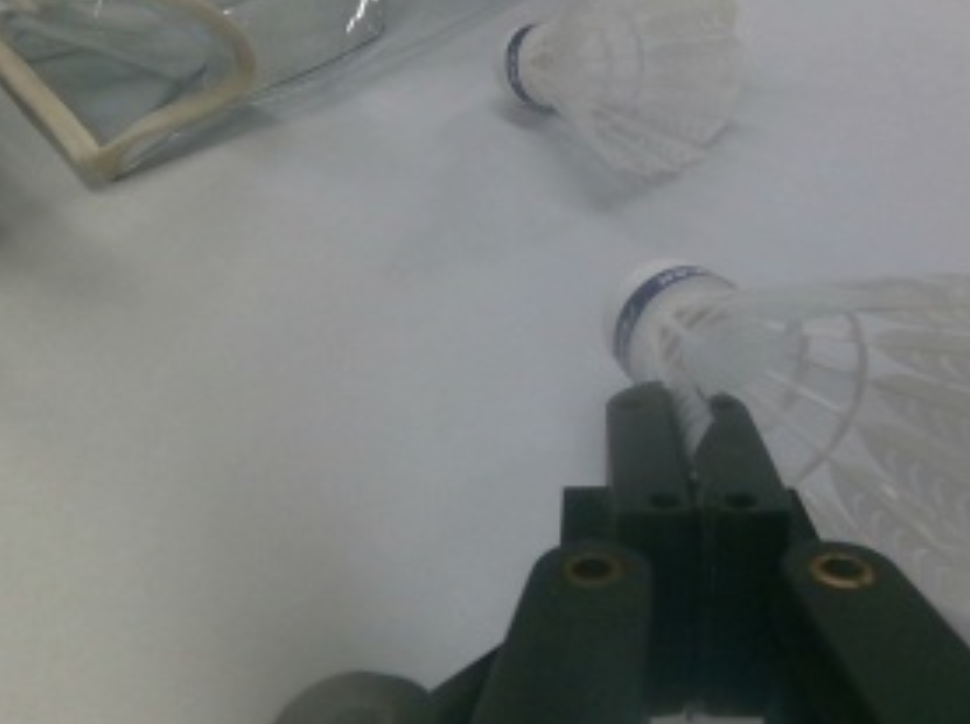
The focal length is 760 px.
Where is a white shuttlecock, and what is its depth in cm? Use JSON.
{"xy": [625, 64], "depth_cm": 23.3}
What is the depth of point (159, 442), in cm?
18.5
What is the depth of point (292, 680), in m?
0.14
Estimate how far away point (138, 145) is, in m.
0.26
